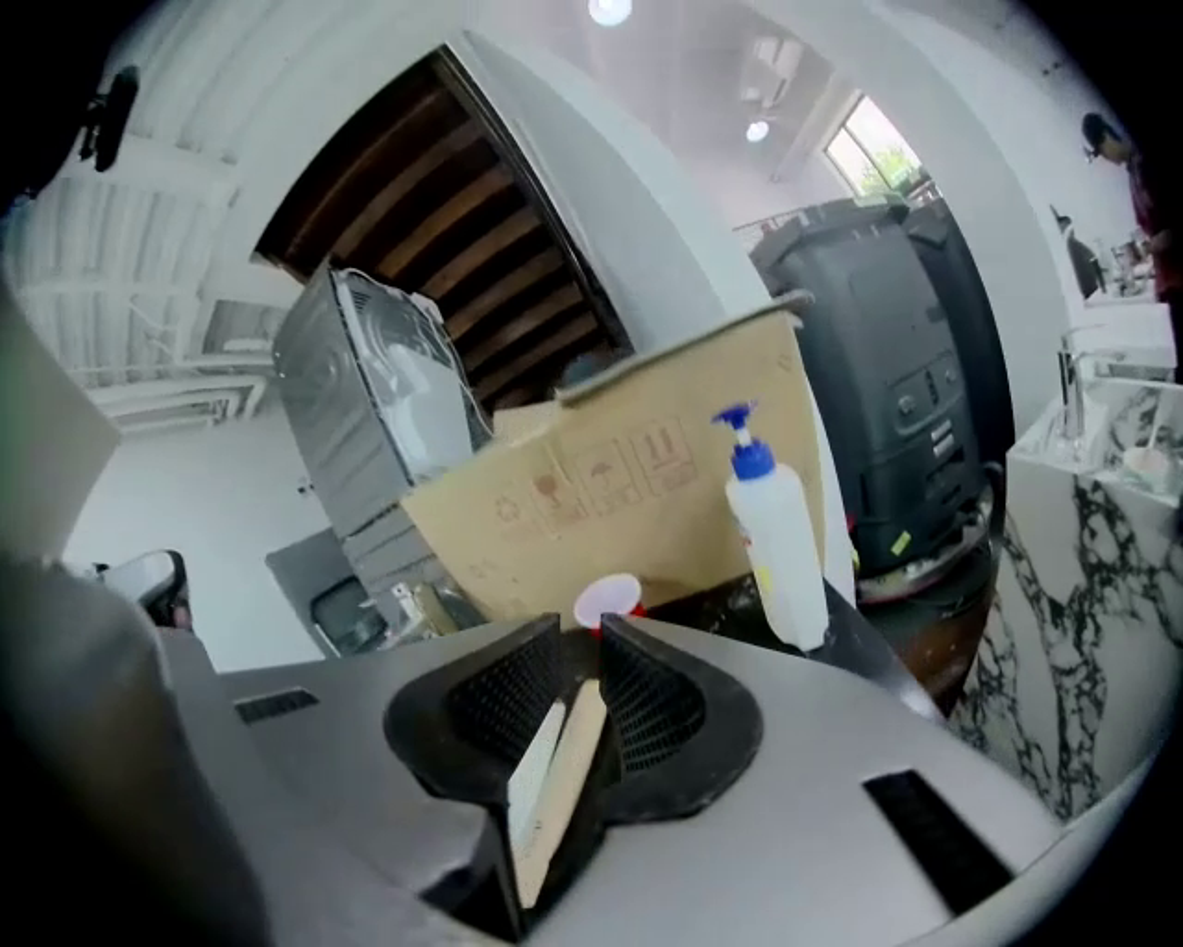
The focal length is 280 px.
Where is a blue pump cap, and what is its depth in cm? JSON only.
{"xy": [751, 459], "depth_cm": 18.3}
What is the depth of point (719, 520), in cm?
27.6
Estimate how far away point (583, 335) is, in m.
1.923
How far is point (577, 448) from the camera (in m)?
0.267
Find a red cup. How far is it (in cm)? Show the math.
Pixel: (610, 598)
Edge pixels: (573, 616), (640, 584)
Span in the image = √((640 - 573)² + (616 - 584)²) = 74 px
Real span ≈ 7.5 cm
Distance = focal length × real span / span in the image = 280 × 7.5 / 74 = 28.4 cm
